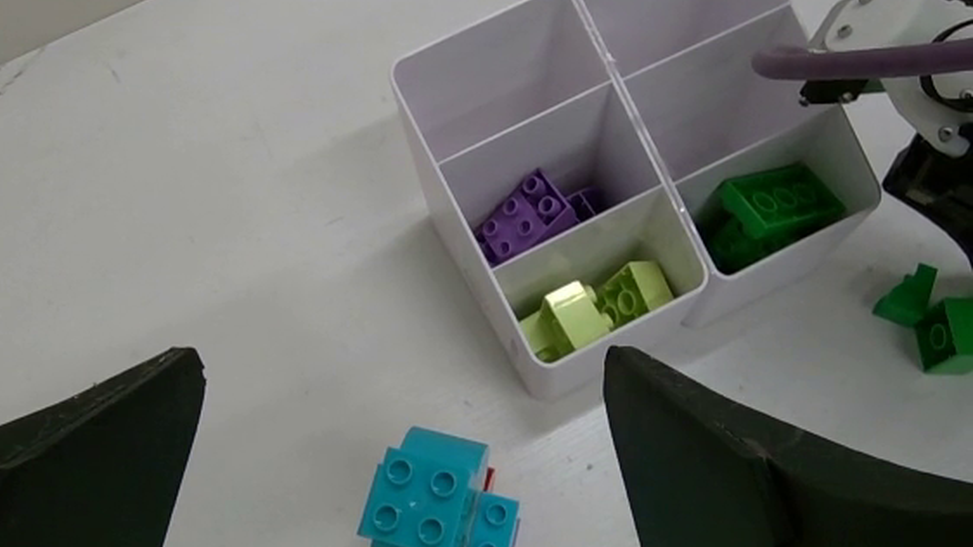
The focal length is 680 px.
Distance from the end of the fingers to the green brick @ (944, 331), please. ~13.0 inches
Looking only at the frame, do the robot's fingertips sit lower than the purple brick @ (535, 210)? yes
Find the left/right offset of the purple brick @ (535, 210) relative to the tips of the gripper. right 2.5 inches
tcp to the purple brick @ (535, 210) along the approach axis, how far ~6.7 inches
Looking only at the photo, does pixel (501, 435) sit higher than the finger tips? no
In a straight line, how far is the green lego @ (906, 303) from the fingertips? ~13.2 inches
